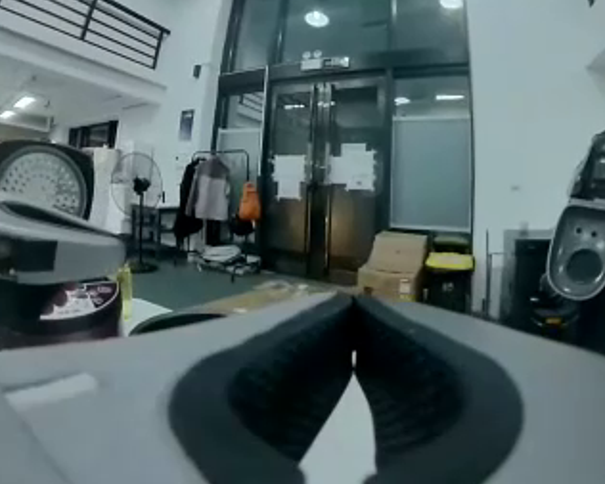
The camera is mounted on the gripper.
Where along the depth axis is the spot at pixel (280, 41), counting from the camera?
The depth is 3.36 meters.
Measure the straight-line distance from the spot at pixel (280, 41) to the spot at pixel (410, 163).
~2.51 meters
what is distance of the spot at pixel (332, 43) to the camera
The spot at pixel (332, 43) sits about 3.03 meters away.
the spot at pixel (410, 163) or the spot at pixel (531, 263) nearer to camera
The spot at pixel (531, 263) is closer to the camera.
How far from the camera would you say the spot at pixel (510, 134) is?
Estimated at 2.07 meters.
